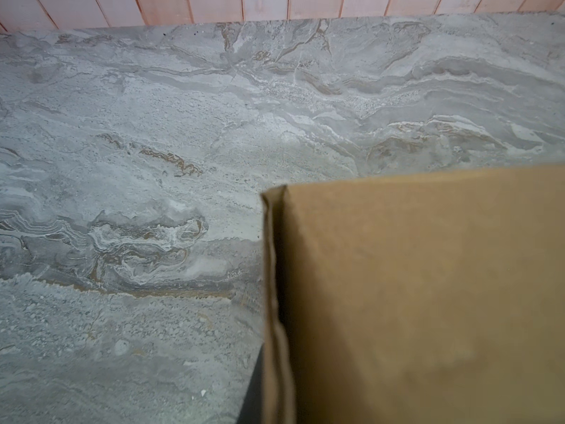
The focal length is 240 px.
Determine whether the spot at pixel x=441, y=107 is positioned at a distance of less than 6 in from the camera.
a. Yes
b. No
b
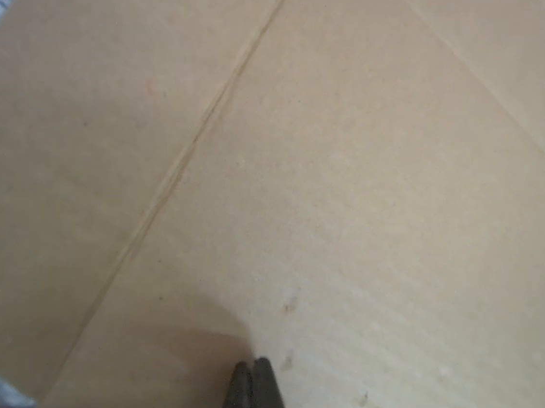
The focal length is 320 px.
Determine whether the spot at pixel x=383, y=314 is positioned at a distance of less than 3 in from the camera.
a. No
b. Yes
a
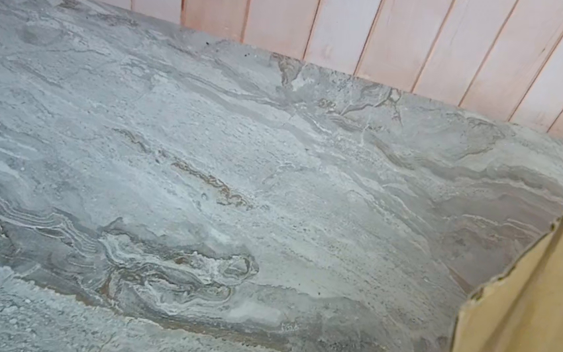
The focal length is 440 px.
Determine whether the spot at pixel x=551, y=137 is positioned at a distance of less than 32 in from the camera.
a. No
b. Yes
b
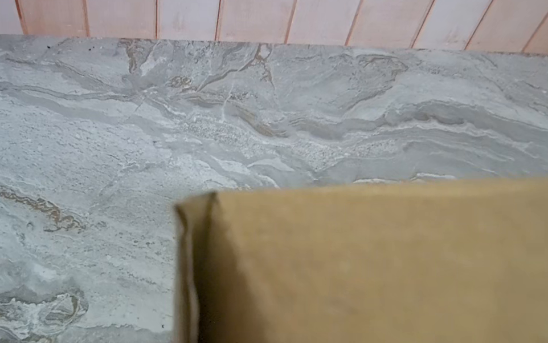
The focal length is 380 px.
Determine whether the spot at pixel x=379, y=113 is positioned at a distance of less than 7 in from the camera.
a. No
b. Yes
a
